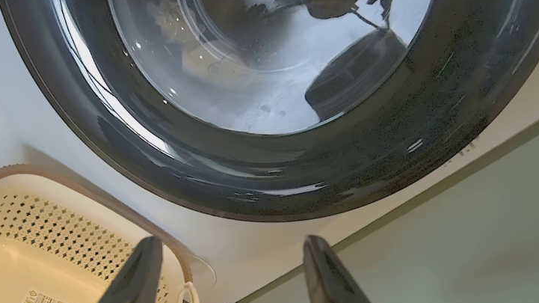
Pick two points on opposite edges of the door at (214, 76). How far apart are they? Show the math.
Real size ~ 47.1 cm
Edges: (32, 76), (528, 76)
Size in pixels = 528 - 32 = 496 px
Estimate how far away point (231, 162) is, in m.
0.421
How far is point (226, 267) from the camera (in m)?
0.581
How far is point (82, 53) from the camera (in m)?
0.381
